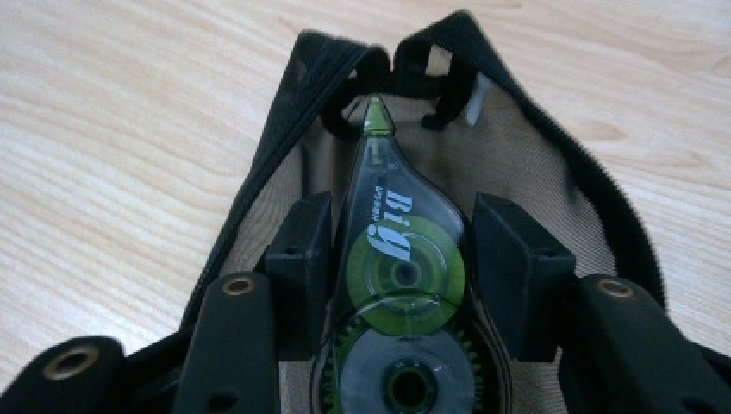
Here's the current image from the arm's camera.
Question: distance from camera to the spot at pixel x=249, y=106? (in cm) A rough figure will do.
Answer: 19 centimeters

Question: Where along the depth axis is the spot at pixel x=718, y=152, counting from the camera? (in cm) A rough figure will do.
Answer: 17 centimeters

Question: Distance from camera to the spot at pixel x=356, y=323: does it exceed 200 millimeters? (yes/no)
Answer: no

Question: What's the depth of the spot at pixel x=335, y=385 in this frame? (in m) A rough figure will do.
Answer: 0.08 meters

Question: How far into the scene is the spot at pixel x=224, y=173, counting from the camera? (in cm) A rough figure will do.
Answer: 18 centimeters

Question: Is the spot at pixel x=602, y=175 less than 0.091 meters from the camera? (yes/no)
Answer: no

